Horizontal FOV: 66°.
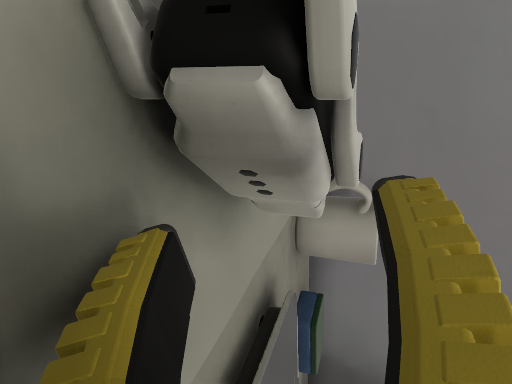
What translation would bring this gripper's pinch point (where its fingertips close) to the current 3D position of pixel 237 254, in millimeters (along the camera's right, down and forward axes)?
(-21, 27, 144)

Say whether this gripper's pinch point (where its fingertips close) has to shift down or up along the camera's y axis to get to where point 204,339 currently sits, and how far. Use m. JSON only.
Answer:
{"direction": "down", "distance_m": 0.071}

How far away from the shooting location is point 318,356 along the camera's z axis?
52.9 cm

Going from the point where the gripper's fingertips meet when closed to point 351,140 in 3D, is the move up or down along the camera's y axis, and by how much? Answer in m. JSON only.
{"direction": "up", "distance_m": 0.041}

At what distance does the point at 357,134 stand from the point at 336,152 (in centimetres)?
1.3

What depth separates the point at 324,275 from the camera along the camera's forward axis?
615mm

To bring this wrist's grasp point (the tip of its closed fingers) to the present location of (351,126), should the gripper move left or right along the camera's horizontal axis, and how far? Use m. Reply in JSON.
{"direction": "right", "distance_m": 0.034}

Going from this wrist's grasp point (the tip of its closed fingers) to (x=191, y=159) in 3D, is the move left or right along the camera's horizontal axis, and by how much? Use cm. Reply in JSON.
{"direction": "left", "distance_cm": 3.4}

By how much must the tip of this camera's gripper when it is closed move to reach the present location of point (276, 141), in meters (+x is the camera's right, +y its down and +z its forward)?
(0.000, -0.036, 0.001)

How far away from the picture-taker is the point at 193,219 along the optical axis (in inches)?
8.30

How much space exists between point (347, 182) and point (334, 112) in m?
0.054

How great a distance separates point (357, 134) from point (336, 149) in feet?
0.045

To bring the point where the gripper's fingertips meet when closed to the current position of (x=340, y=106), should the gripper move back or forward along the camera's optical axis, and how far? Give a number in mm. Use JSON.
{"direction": "forward", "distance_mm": 28}

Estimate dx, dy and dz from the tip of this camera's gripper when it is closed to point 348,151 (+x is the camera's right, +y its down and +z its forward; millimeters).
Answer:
(35, -37, 42)

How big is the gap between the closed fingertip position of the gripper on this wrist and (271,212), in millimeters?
115

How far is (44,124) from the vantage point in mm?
114

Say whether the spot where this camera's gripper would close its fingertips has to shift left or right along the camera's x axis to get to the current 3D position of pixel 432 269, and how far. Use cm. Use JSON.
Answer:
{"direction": "right", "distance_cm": 3.0}

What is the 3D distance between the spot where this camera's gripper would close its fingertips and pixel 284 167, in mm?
30

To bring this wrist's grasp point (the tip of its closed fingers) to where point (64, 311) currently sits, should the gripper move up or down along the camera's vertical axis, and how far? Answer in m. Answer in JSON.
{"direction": "down", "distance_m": 0.020}

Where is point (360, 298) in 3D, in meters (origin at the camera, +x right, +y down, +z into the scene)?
(0.162, 0.165, 0.609)
